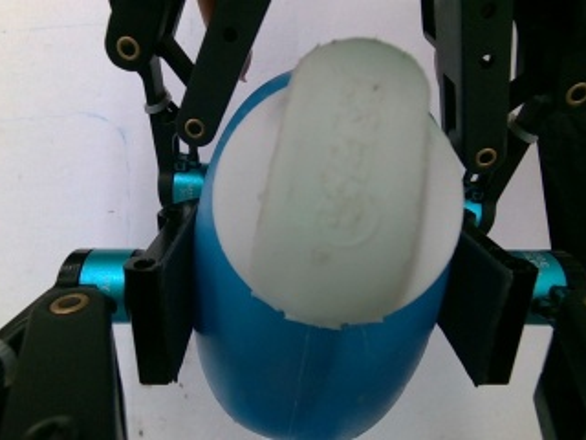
1. Is the separation between the white cap @ (345, 173) and the camera under 110 mm? (Y/N)
Y
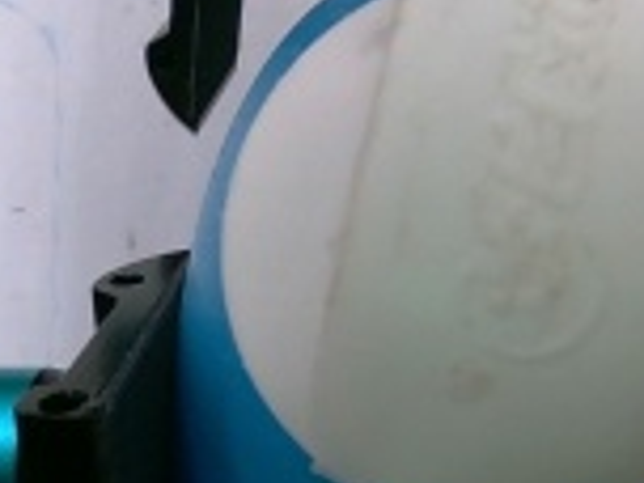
2. Is the separation between point (10, 243) and the camera under 500 mm? (Y/N)
Y
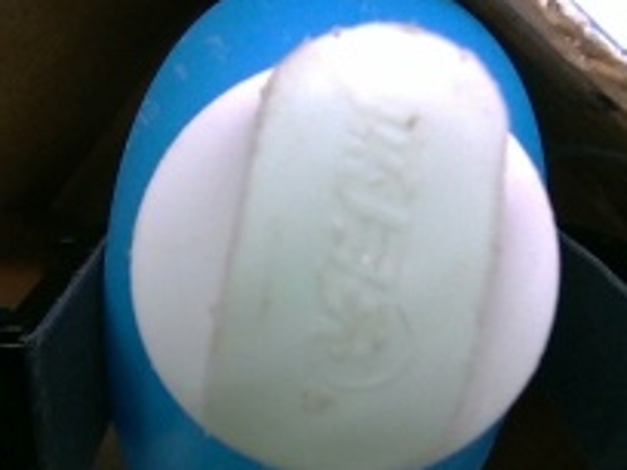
3. Is the separation between point (109, 161) and the camera under 390 mm? (Y/N)
Y
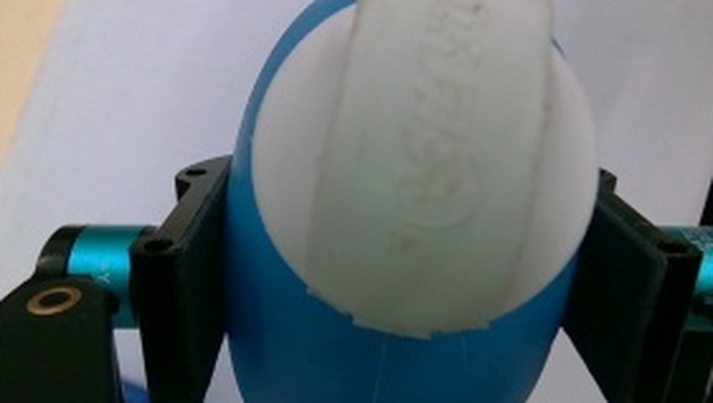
4. Is the separation between the bottle @ (374, 389) and the camera under 43 mm? (Y/N)
N
